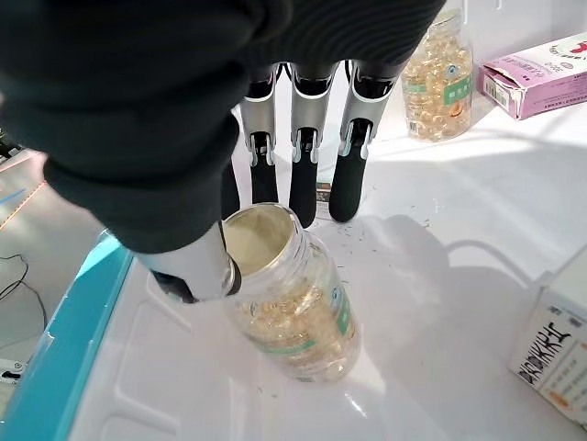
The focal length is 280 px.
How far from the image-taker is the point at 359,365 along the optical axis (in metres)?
0.153

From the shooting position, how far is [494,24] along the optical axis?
0.846 feet

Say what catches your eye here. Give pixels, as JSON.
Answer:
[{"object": "clear capsule jar", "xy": [293, 309]}]
